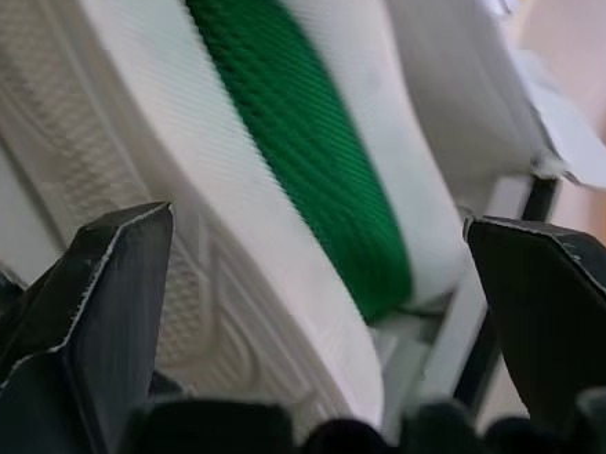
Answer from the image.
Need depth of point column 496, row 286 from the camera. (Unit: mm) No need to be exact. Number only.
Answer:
94
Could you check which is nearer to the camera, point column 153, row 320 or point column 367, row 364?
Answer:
point column 153, row 320
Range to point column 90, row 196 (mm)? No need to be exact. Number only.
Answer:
99
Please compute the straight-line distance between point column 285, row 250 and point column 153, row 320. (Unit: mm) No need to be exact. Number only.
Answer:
27
